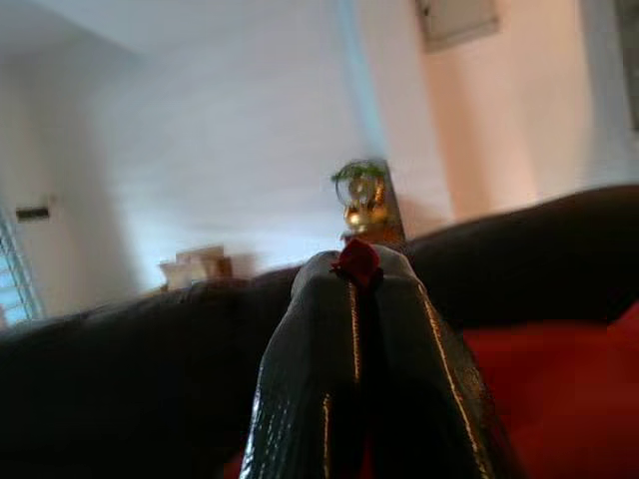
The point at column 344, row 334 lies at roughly 62 mm from the camera.
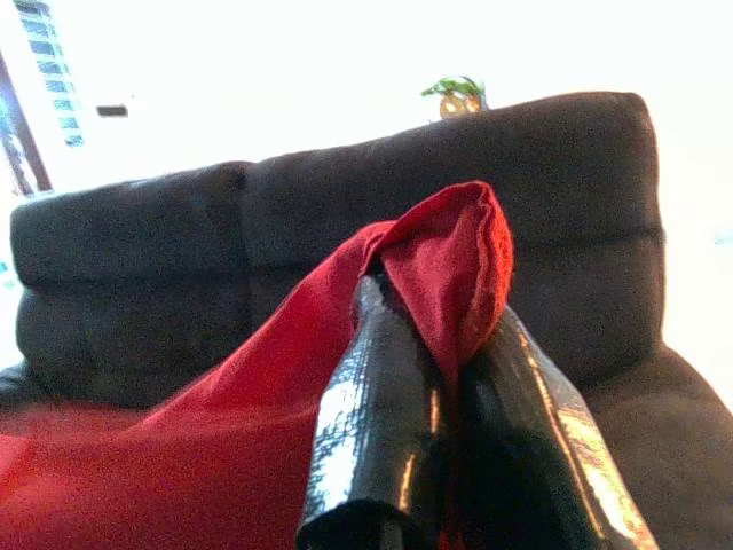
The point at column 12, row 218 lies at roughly 1056 mm from the camera.
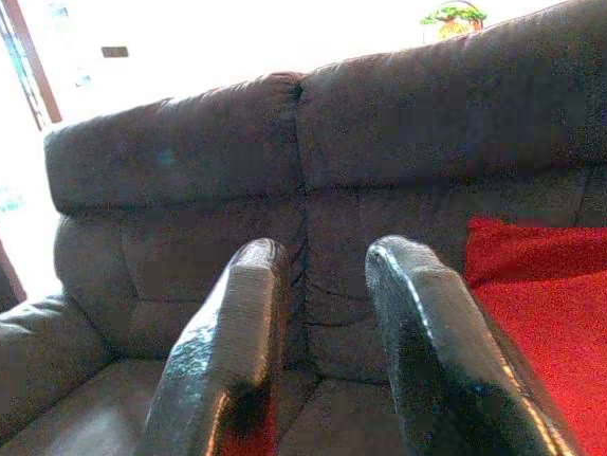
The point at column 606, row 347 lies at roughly 429 mm from the camera.
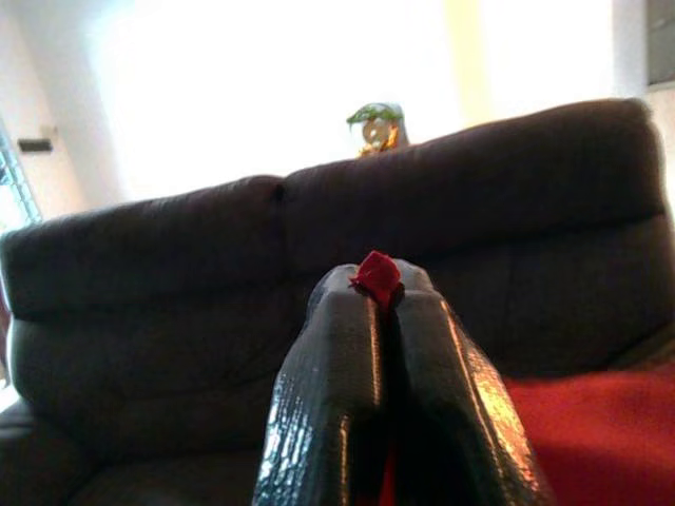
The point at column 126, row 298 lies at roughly 869 mm from the camera.
